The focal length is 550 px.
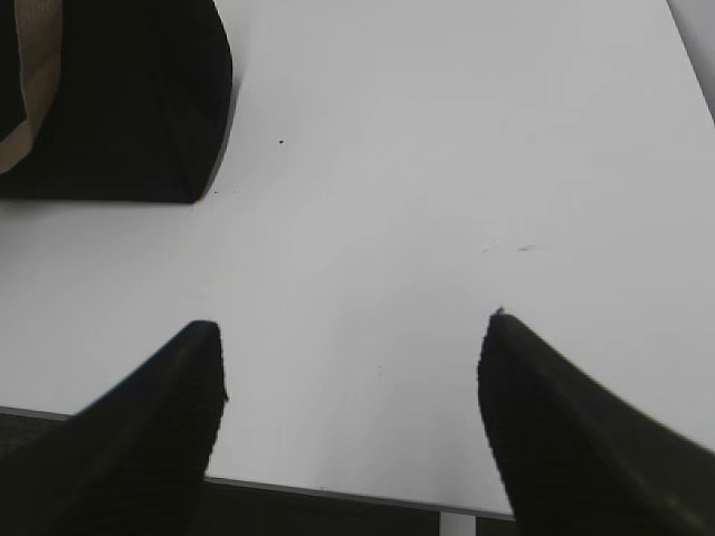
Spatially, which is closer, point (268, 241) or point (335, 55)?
point (268, 241)

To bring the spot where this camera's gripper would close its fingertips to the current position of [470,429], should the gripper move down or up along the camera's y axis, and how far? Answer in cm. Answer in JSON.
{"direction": "down", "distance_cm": 8.2}

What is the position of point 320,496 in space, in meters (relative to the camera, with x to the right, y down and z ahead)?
(-0.023, 0.143, 0.317)

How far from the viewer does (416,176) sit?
1.446 ft

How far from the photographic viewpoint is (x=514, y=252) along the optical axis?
396 millimetres

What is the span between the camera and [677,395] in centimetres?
33.3

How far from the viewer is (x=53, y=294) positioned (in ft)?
1.26

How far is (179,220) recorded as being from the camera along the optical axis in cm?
42.1

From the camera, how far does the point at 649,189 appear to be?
0.43 m

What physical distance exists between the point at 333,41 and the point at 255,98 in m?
0.11

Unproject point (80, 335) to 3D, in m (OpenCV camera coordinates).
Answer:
(-0.185, 0.058, 0.367)

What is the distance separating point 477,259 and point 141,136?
0.821ft

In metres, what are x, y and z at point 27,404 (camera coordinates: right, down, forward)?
(-0.205, 0.097, 0.341)

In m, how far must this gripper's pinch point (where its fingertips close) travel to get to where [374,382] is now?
0.23

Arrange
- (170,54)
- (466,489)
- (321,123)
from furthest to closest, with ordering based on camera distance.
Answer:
(321,123), (170,54), (466,489)

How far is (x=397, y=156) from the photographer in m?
0.45

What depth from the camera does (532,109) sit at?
48.2 centimetres

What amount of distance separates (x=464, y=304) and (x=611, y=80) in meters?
0.28

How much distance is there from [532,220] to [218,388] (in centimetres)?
34.2

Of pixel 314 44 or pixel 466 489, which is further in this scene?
pixel 314 44

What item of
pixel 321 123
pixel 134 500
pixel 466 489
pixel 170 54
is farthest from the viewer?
pixel 321 123

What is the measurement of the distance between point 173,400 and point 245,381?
0.27m

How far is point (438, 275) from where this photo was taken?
0.39m

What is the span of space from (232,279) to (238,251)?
2.4cm

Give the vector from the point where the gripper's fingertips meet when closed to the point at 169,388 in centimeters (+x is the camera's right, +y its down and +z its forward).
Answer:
(-2.9, -0.3, -3.3)

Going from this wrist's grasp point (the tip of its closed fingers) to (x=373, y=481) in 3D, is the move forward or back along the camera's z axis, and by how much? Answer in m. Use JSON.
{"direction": "forward", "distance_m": 0.190}
